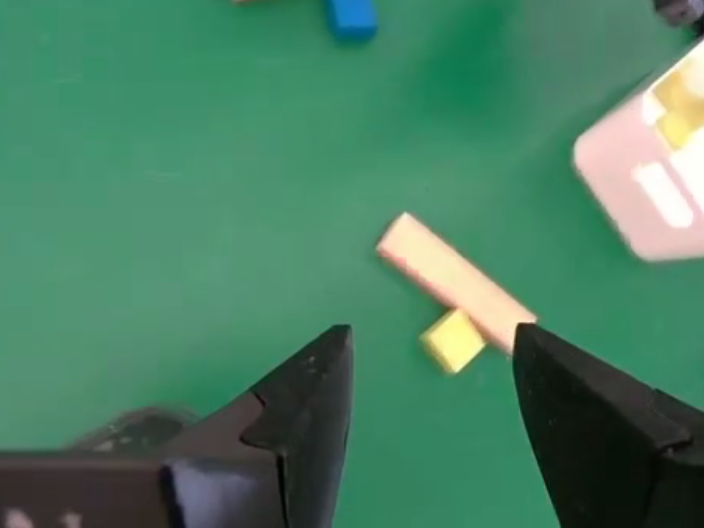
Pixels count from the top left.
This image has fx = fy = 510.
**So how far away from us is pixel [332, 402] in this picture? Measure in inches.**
3.3

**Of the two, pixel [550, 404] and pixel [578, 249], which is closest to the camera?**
pixel [550, 404]

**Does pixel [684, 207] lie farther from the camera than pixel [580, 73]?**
no

